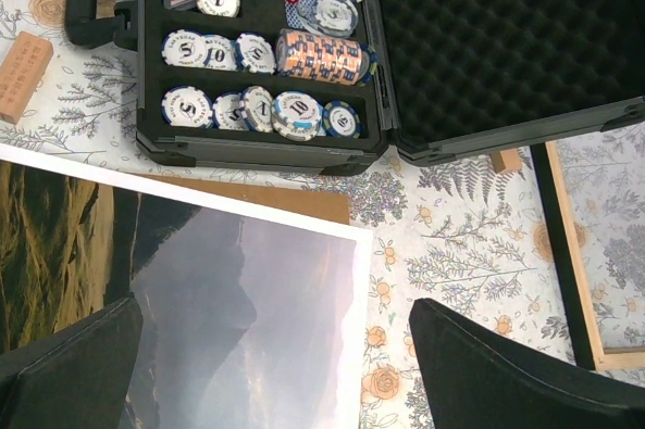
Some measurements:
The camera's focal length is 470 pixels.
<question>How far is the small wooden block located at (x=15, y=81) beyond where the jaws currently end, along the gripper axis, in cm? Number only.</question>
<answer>24.7</answer>
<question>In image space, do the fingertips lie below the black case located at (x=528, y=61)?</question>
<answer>yes</answer>
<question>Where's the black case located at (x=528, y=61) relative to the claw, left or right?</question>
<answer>right</answer>
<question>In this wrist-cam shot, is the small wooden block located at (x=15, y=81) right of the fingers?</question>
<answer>no</answer>
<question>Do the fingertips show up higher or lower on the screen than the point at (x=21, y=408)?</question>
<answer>higher</answer>
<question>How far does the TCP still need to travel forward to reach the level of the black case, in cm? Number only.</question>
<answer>28.6</answer>
